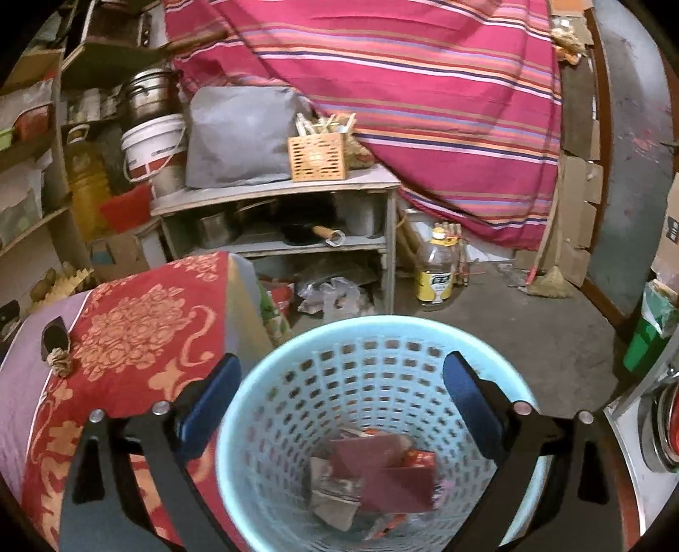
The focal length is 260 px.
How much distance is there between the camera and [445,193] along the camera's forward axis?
3.324 ft

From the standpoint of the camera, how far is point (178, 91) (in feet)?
2.359

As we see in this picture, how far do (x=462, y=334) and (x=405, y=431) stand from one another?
0.193m

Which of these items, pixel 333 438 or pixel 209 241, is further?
pixel 209 241

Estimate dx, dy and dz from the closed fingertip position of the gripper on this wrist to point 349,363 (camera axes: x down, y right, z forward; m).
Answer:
(0.056, 0.008, 0.144)

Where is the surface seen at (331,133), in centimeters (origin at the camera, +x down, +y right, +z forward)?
(-38.0, -2.3, 60.7)

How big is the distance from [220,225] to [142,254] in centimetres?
29.8

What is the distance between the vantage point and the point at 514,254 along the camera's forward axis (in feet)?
4.163

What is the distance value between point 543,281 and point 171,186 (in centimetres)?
176.6

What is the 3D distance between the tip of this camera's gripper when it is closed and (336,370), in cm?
15.6

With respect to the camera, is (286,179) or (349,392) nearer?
(349,392)

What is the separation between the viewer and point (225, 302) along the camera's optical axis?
1.101ft

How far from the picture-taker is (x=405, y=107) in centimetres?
82.1

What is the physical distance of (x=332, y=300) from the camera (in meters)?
0.936

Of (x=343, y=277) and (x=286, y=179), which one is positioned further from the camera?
(x=343, y=277)

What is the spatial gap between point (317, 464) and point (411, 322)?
218 mm

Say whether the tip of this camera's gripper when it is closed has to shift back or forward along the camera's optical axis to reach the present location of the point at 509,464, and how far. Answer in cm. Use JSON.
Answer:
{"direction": "back", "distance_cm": 8.7}

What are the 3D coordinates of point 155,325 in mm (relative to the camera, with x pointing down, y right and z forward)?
(65, -258, 293)

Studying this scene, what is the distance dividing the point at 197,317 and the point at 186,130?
37.46 inches

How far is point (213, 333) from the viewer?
27.5 centimetres

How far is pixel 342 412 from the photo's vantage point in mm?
310

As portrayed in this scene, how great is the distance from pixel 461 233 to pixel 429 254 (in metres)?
0.356

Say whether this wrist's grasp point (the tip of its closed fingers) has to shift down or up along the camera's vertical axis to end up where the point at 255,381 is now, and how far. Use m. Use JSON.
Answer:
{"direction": "down", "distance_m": 0.049}

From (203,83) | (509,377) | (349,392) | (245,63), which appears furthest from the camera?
(203,83)

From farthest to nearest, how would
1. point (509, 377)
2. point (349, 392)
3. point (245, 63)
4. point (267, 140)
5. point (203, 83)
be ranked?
1. point (203, 83)
2. point (245, 63)
3. point (267, 140)
4. point (349, 392)
5. point (509, 377)

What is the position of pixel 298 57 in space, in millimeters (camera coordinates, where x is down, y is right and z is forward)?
(-839, -160, 715)

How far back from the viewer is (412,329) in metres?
0.256
